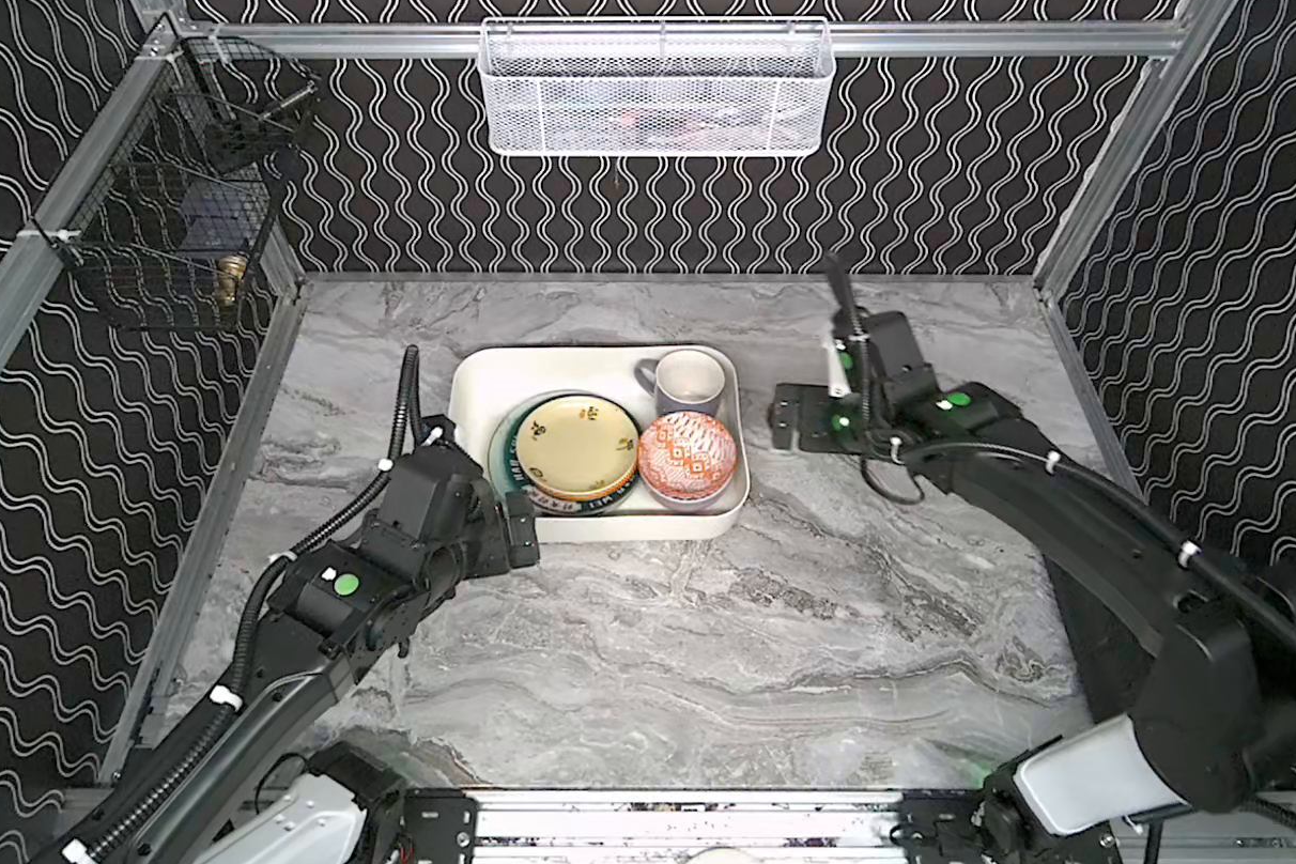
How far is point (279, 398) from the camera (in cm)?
108.7
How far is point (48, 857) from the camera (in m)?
0.410
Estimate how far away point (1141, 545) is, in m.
0.485
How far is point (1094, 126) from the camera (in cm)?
105.8
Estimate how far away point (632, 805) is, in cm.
78.8
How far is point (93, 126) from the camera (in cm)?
81.3
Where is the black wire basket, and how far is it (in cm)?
(169, 229), 95.6 cm
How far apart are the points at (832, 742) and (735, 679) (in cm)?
11.3
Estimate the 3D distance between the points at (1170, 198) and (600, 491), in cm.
79.6
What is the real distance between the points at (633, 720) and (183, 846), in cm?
48.2
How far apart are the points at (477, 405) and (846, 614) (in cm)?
52.7
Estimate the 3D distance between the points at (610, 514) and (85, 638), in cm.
55.9
